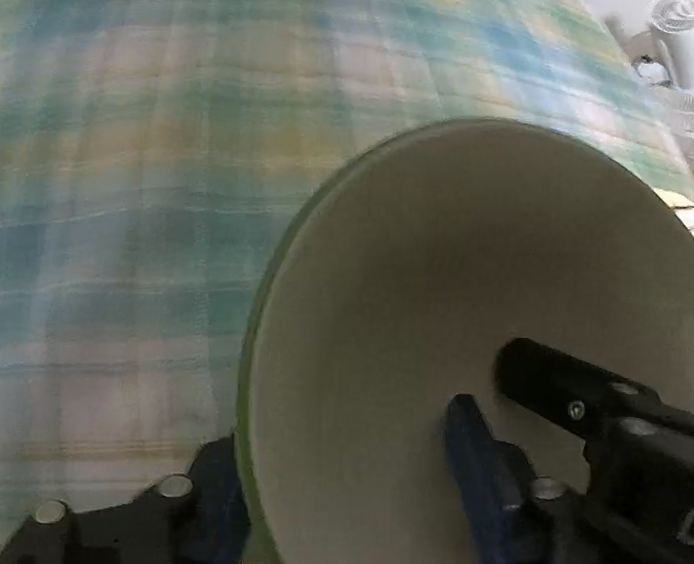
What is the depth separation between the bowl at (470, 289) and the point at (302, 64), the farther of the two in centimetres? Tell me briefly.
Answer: Around 10.1 centimeters deeper.
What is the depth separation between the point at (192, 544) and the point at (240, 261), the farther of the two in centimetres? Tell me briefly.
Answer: Around 10.5 centimeters deeper.
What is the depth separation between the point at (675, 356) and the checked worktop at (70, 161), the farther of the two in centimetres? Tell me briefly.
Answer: Around 6.2 centimeters deeper.
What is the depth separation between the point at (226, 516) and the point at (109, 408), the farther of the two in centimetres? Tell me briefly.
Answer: Around 6.5 centimeters deeper.
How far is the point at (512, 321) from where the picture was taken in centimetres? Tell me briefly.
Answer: About 12.1 centimeters from the camera.
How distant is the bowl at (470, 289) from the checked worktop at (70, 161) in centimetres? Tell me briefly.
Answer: Best guess: 17.2 centimeters.
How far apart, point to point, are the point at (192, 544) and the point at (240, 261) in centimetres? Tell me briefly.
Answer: Best guess: 11.9 centimeters.
